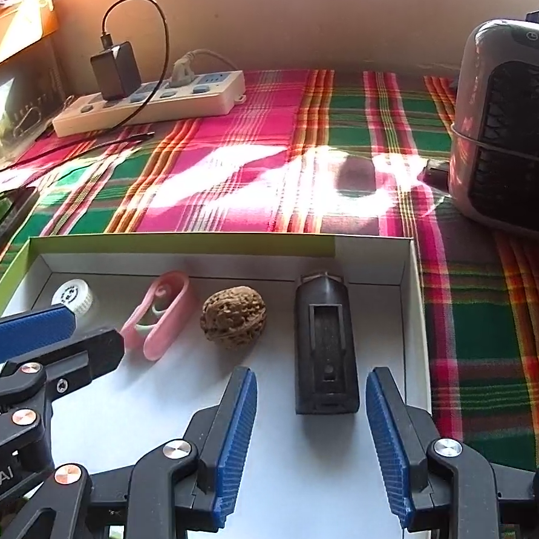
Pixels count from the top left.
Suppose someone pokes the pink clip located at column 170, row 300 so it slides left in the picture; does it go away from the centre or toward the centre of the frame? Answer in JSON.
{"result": "away from the centre"}
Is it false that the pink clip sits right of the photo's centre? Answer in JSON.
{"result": "yes"}
